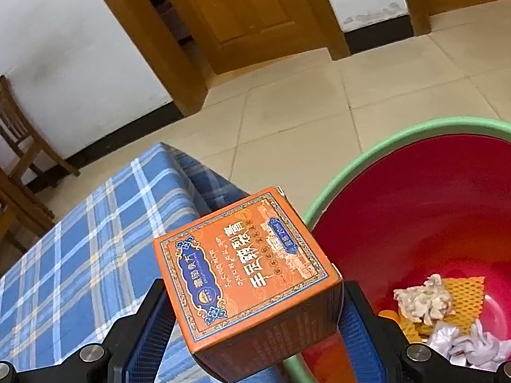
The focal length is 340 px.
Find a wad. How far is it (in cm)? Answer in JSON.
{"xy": [423, 297], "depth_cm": 36.9}
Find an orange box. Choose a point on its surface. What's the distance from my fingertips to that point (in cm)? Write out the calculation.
Where the fingertips would meet: pixel (262, 292), depth ~ 12.9 cm
Orange box: pixel (251, 278), depth ~ 9.7 cm
Forward = object depth - fingertip depth = 9.7 - 12.9 = -3.2 cm
Right of the fingertips ~ -0.4 cm
Down from the fingertips ~ -1.3 cm
Straight-line distance = sqrt(forward**2 + right**2 + down**2) = sqrt((-3.2)**2 + (-0.4)**2 + (-1.3)**2) = 3.5 cm
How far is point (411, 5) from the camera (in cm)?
132.3
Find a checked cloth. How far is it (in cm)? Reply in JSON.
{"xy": [91, 262], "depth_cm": 32.9}
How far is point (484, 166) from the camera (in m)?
0.247
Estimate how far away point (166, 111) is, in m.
1.893
